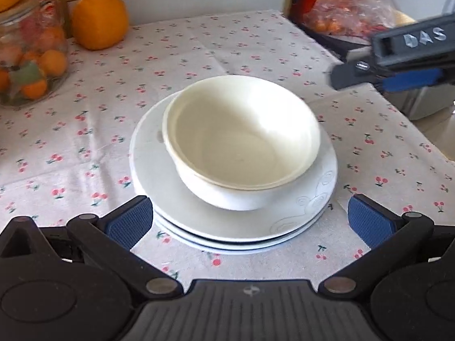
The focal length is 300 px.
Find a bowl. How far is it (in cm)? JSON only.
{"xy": [233, 132], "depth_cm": 26.0}
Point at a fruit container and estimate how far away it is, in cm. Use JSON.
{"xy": [25, 44], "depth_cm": 28.8}
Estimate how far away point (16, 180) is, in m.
0.232
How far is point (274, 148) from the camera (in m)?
0.255
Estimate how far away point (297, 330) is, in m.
0.046
